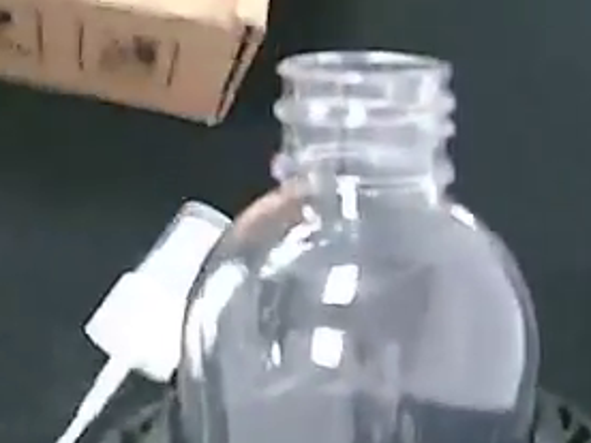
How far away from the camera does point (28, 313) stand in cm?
24.2

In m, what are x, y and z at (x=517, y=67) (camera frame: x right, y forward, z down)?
(0.068, 0.296, -0.047)

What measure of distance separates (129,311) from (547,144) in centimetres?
13.4

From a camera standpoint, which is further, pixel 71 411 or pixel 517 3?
pixel 517 3

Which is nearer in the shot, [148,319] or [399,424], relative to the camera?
[399,424]

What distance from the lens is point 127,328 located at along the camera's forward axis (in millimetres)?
238

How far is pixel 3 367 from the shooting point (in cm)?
23.6

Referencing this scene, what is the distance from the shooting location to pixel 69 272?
0.810ft

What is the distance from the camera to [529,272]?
0.904ft

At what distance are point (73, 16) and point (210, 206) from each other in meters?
0.06

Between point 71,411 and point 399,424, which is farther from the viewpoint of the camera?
point 71,411

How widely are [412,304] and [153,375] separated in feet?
0.41

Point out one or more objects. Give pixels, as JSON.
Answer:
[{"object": "clear uncapped plastic bottle", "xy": [360, 268]}]

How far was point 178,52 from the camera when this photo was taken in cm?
23.5

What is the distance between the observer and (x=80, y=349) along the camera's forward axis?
24.1 centimetres

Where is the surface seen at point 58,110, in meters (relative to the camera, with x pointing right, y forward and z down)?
(-0.061, 0.260, -0.029)

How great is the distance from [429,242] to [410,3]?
0.18m

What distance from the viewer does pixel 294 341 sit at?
13.0 centimetres
